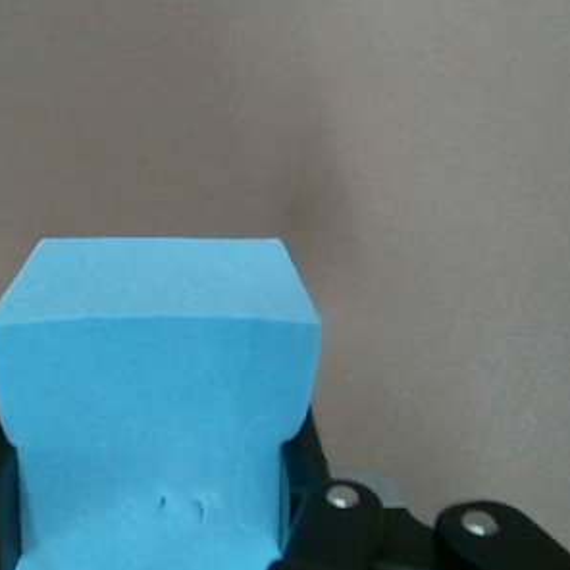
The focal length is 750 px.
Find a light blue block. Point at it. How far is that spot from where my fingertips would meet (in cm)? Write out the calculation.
Where the fingertips would meet: pixel (157, 459), depth ≈ 16.4 cm
Light blue block: pixel (153, 362), depth ≈ 12.8 cm
Forward = object depth - fingertip depth = 12.8 - 16.4 = -3.6 cm
Right of the fingertips ≈ 0.2 cm
Down from the fingertips ≈ -3.0 cm
Straight-line distance = sqrt(forward^2 + right^2 + down^2) = sqrt((-3.6)^2 + 0.2^2 + (-3.0)^2) = 4.7 cm
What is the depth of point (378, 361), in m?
0.225
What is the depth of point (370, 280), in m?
0.225
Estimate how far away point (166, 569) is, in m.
0.134
